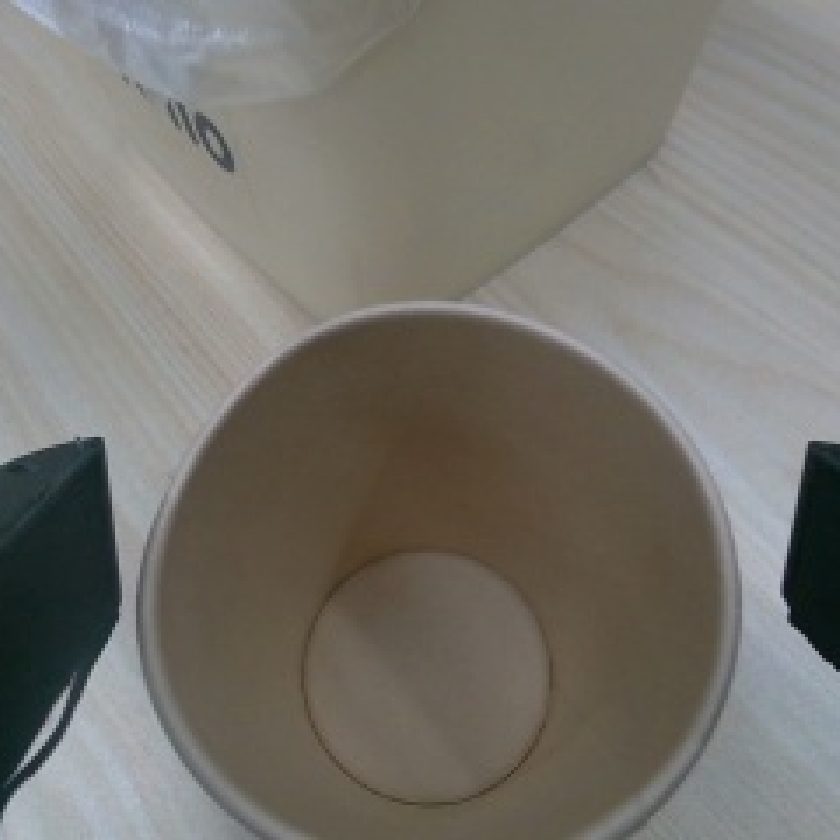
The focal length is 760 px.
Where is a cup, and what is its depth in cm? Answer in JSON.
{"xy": [439, 572], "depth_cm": 17.2}
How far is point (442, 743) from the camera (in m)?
0.15
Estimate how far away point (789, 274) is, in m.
0.21
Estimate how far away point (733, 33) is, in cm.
26.6
